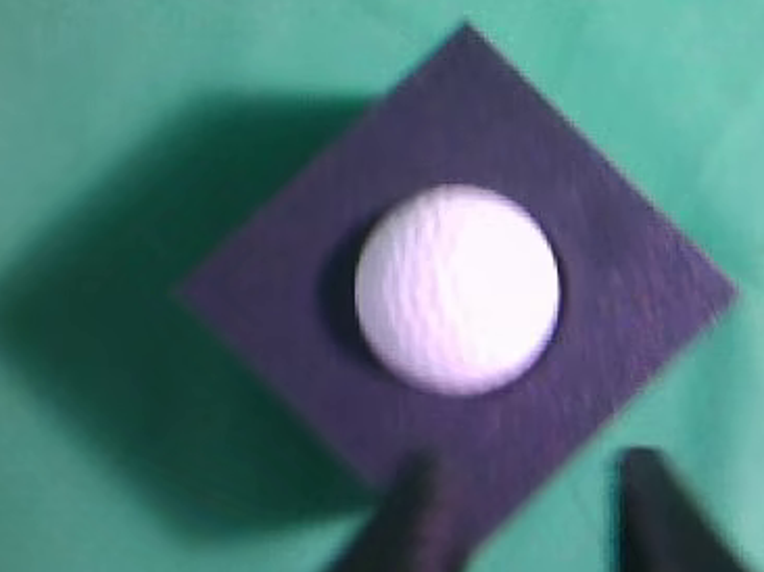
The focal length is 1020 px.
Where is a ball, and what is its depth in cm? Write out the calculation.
Position in the image: (456, 291)
Endpoints: (458, 186), (458, 395)
Size in pixels = 395 − 186 = 209 px
Physical size ≈ 4.1 cm
Distance from the camera = focal length × physical size ÷ size in pixels = 1020 × 4.1 ÷ 209 = 20.0 cm
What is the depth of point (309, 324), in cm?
20.4
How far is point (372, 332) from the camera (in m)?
0.20
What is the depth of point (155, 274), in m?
0.29
